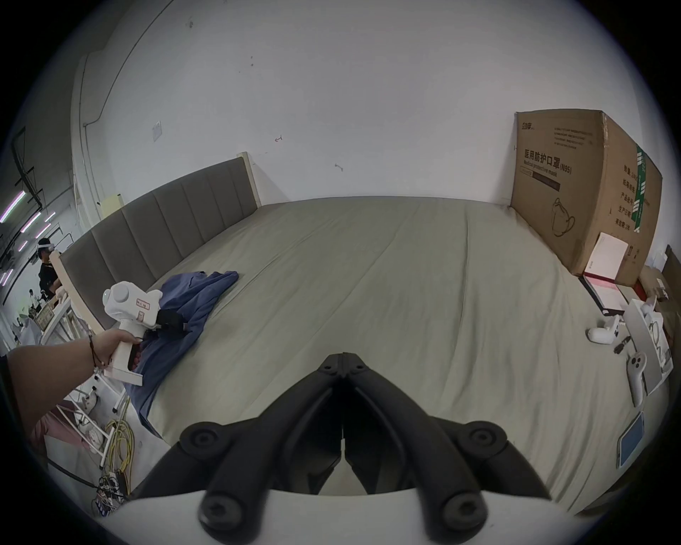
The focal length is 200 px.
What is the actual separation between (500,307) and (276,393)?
16.81 inches

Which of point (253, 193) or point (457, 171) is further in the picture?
point (253, 193)

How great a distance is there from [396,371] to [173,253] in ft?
3.163

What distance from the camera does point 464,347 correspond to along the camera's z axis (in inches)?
10.53

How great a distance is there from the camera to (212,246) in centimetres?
79.5

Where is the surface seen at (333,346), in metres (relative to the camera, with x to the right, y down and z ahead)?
(-0.011, 0.119, 0.314)

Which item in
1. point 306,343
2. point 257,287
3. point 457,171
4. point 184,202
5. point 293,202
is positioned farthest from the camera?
point 293,202

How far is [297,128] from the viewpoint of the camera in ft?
2.924

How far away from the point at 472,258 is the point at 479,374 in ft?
1.057

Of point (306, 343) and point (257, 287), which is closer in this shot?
point (306, 343)

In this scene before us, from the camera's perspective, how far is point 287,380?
0.271m

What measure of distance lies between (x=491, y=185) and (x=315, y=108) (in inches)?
38.35

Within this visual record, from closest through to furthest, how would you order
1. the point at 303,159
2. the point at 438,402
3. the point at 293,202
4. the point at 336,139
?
the point at 438,402
the point at 336,139
the point at 303,159
the point at 293,202

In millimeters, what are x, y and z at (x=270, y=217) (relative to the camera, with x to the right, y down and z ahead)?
(-355, -283, 962)

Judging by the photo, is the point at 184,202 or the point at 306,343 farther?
the point at 184,202

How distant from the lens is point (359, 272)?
0.467 meters

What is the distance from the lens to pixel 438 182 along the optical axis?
33.96 inches

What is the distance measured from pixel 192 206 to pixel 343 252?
791 millimetres

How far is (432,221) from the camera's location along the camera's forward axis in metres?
0.652

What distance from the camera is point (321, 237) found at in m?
0.651

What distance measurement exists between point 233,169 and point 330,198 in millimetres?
605

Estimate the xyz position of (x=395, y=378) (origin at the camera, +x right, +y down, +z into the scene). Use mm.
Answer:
(77, 149, 252)

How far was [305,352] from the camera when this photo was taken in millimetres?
310
